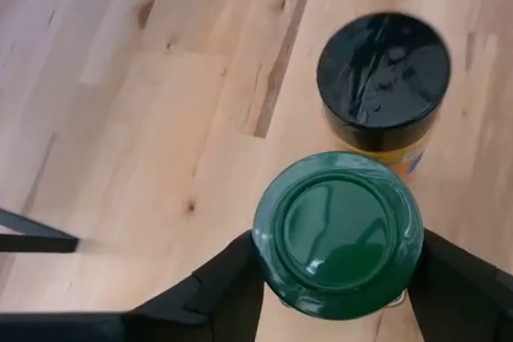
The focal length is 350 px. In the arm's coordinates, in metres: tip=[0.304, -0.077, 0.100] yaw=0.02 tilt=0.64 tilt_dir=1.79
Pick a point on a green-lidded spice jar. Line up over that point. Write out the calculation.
Green-lidded spice jar: at (337, 228)
Where the gripper would land: (332, 247)
Error right in the image ≈ 0.003 m
Error up in the image ≈ 0.002 m
Image right, in the arm's axes = (cos(yaw), sin(yaw)) = (cos(0.02), sin(0.02)) = (1.000, 0.020)
Image up, in the arm's axes = (-sin(yaw), cos(yaw)) = (-0.020, 1.000)
Move = error right × image right + error up × image up = 0.003 × (1.000, 0.020) + 0.002 × (-0.020, 1.000) = (0.003, 0.002) m
New position = tip + move = (0.304, -0.077) + (0.003, 0.002) = (0.307, -0.075) m
Length of the move = √(0.003² + 0.002²) = 0.004 m
Lined up before moving (within 0.02 m)? 0.004 < 0.02, so yes
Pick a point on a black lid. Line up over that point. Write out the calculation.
Black lid: at (383, 71)
Where the gripper would land: (332, 247)
Error right in the image ≈ 0.019 m
Error up in the image ≈ 0.056 m
Image right, in the arm's axes = (cos(yaw), sin(yaw)) = (cos(0.02), sin(0.02)) = (1.000, 0.020)
Image up, in the arm's axes = (-sin(yaw), cos(yaw)) = (-0.020, 1.000)
Move = error right × image right + error up × image up = 0.019 × (1.000, 0.020) + 0.056 × (-0.020, 1.000) = (0.018, 0.056) m
New position = tip + move = (0.304, -0.077) + (0.018, 0.056) = (0.322, -0.021) m
Length of the move = √(0.018² + 0.056²) = 0.059 m
Lined up before moving (within 0.02 m)? 0.059 ≥ 0.02, so no
